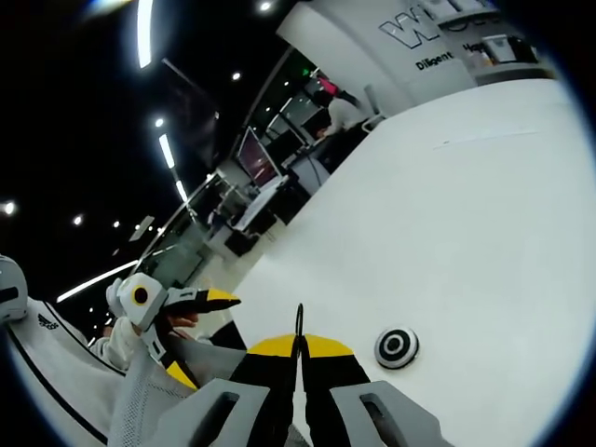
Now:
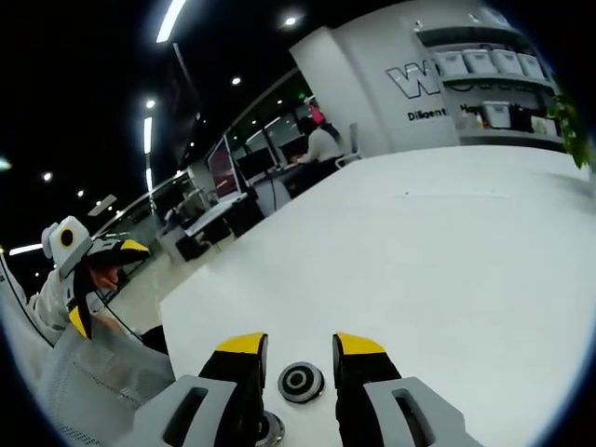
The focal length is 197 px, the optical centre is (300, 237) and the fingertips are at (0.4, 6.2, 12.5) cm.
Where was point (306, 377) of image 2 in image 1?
[403, 341]
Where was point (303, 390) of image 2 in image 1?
[400, 355]
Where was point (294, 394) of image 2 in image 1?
[392, 360]
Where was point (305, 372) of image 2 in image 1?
[402, 335]
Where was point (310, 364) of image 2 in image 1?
[405, 327]
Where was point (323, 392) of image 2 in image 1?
[418, 354]
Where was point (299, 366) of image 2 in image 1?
[395, 330]
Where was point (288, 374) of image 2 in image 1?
[384, 339]
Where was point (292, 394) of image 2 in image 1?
[390, 360]
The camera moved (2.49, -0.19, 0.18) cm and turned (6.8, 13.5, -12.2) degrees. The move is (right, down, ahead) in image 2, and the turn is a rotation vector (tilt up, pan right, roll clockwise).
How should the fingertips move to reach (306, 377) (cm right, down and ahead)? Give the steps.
In image 1: (403, 341)
Lens distortion: too large to triangulate
Depth by eye ≈ 14.1 cm
Right of the camera ≈ 0.6 cm
Down from the camera ≈ 12.3 cm
From the fingertips = (right, down, depth) - fingertips = (0.6, 12.3, 14.1) - (0.4, 6.2, 12.5) = (0.2, 6.1, 1.6) cm
Between the fingers? no
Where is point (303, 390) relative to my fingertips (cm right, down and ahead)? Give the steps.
In image 1: (400, 355)
Lens distortion: too large to triangulate
Depth by eye ≈ 13.1 cm
Right of the camera ≈ 0.2 cm
Down from the camera ≈ 13.1 cm
From the fingertips = (right, down, depth) - fingertips = (0.2, 13.1, 13.1) - (0.4, 6.2, 12.5) = (-0.2, 6.9, 0.6) cm
Between the fingers? no
